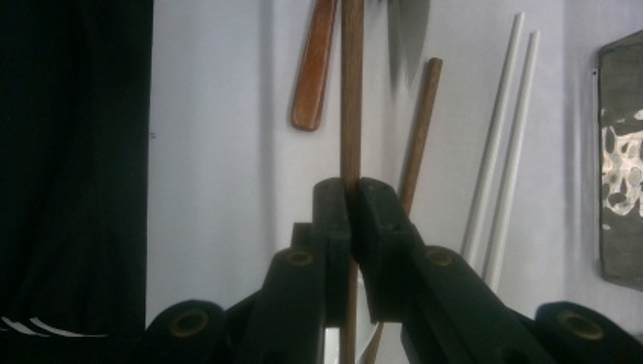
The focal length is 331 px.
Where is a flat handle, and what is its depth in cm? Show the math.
Position in the image: (315, 64)
Edge pixels: (301, 63), (327, 66)
Size in the image = √((327 - 301)² + (66 - 63)²) = 26 px
Real size ≈ 1.3 cm
Depth = focal length × real size / size in the image = 331 × 1.3 / 26 = 16.6 cm
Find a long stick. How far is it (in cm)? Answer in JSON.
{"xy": [349, 91], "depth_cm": 8.9}
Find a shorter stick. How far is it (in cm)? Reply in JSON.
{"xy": [420, 123], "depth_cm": 18.7}
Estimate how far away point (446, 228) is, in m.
0.19
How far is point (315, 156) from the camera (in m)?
0.18
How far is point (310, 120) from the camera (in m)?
0.17
